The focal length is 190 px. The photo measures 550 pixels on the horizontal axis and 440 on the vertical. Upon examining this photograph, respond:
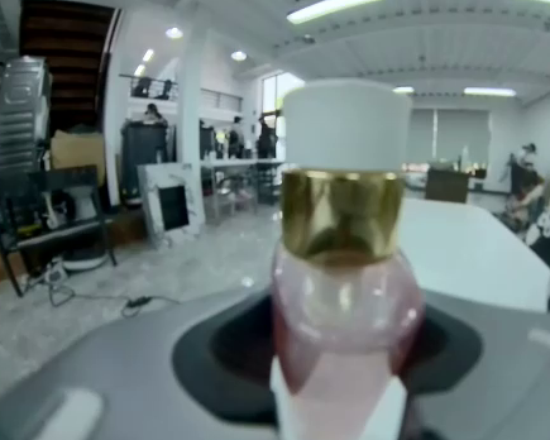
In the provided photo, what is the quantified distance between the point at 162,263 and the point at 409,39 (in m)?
4.336

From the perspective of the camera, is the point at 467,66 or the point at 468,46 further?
the point at 467,66

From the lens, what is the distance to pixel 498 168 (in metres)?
2.902

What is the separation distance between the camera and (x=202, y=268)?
5.165 feet

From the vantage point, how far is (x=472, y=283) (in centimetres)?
29.5

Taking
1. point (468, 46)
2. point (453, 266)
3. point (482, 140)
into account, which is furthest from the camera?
point (482, 140)

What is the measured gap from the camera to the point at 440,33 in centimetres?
124.7

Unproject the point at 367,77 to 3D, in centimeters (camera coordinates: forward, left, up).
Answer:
(321.8, -194.7, 322.9)

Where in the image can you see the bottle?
(344,321)

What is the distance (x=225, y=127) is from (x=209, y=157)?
6.890 metres

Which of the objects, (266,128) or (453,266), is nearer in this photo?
(453,266)

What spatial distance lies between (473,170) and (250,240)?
6.286 meters

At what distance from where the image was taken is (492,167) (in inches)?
119.12

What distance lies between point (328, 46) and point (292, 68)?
0.886 m

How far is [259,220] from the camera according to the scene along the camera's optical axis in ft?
8.524

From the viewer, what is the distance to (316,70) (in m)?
3.453

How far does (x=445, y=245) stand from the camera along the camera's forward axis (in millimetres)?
482

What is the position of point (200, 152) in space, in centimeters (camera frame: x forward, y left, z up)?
(261.5, 108.3, 91.5)
